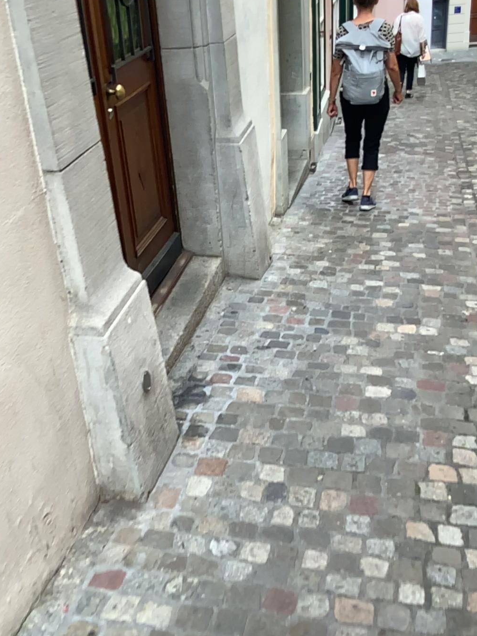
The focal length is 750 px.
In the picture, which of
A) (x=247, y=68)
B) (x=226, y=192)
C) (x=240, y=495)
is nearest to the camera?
(x=240, y=495)

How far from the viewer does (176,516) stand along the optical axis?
2.37 meters

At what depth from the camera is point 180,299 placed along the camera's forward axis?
12.2 feet

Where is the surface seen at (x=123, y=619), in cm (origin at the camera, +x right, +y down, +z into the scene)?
(-30, 79, 197)

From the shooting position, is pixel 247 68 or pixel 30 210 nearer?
pixel 30 210

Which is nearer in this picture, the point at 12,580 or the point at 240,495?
the point at 12,580

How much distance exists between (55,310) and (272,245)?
2.75 metres

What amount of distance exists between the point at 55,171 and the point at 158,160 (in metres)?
1.79

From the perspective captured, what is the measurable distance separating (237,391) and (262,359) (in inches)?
11.7

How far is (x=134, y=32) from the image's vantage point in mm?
3469

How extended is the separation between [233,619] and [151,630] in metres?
0.21

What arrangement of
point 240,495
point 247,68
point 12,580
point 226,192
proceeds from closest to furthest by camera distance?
1. point 12,580
2. point 240,495
3. point 226,192
4. point 247,68

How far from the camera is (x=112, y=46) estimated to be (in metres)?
3.34

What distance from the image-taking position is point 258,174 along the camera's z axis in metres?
4.51

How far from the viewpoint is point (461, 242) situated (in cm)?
486

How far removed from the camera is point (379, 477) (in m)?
2.54

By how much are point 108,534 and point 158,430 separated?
15.4 inches

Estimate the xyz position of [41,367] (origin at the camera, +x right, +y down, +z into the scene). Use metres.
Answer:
(-0.54, 0.13, 2.05)

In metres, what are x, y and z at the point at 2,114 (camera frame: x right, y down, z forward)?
(-0.56, -0.49, 1.78)

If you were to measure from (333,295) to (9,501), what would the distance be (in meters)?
2.45

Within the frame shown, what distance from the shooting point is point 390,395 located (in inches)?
120

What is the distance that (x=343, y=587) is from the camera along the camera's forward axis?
6.80ft
